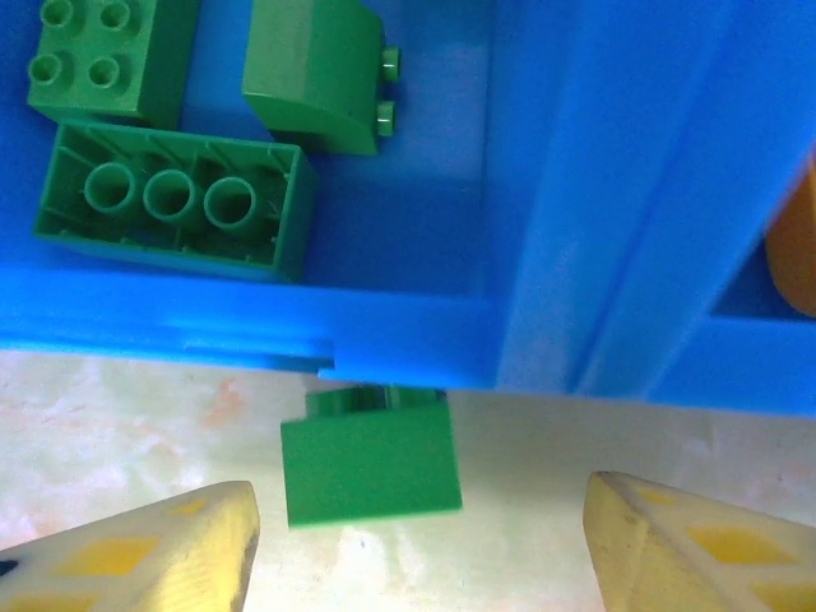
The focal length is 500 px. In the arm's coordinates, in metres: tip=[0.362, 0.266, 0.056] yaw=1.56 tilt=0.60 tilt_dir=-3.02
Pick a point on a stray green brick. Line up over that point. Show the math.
Stray green brick: pixel (319, 66)
Where the gripper would land: (420, 501)
Error right in the picture: about -0.023 m
Error up in the picture: about 0.098 m
Picture right, in the arm's axes = (cos(yaw), sin(yaw)) = (cos(1.56), sin(1.56)) = (0.011, 1.000)
Picture up, in the arm's axes = (-sin(yaw), cos(yaw)) = (-1.000, 0.011)
Move = error right * picture right + error up * picture up = -0.023 * (0.011, 1.000) + 0.098 * (-1.000, 0.011) = (-0.098, -0.022) m
Target = tip + move = (0.362, 0.266) + (-0.098, -0.022) = (0.264, 0.244) m
Distance to move = sqrt((-0.098)^2 + (-0.022)^2) = 0.100 m
Lined up already (within 0.02 m)? 0.100 >= 0.02, so no
